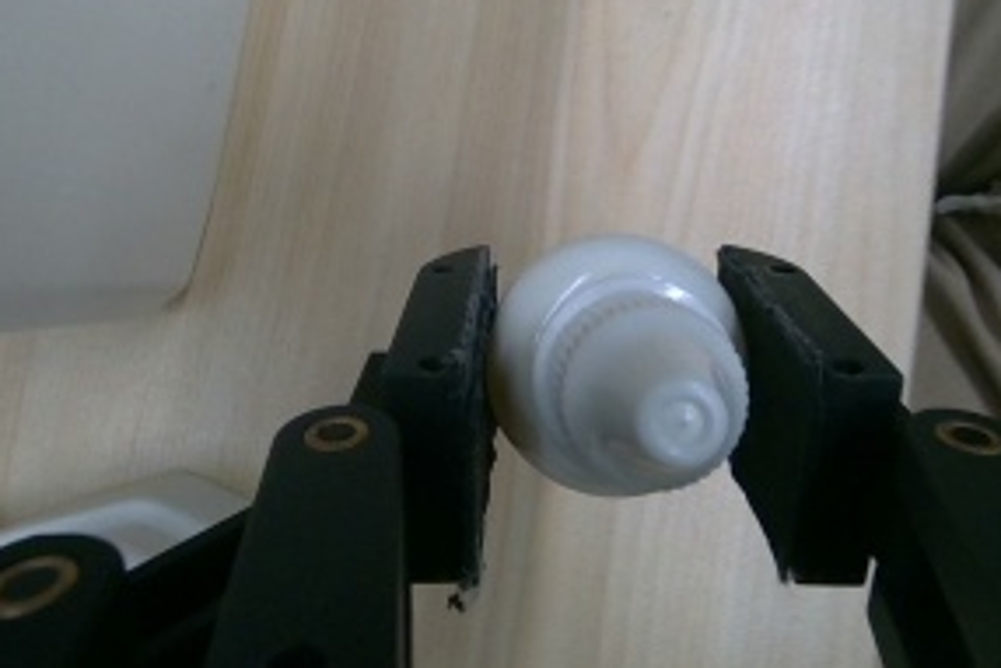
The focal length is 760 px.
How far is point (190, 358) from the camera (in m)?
0.160
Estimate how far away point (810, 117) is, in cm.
16.6
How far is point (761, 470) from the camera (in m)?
0.088
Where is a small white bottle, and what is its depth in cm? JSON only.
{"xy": [621, 365], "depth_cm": 7.9}
